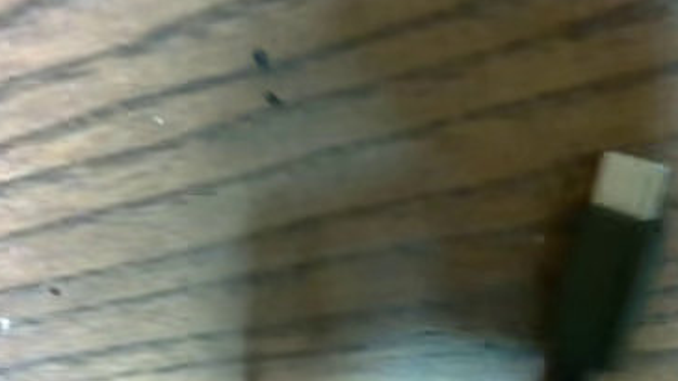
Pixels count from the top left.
[request] Tell me the distance from the viewpoint to the surface at (322, 10).
[reply] 3.3 inches
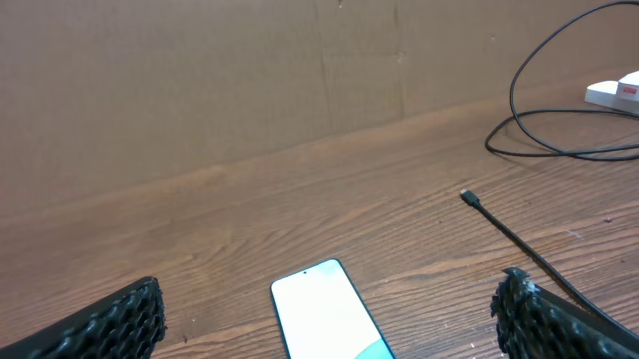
[request] Tell me the distance from the viewpoint to the plain brown cardboard wall at (200, 81).
[reply] 21.7 inches
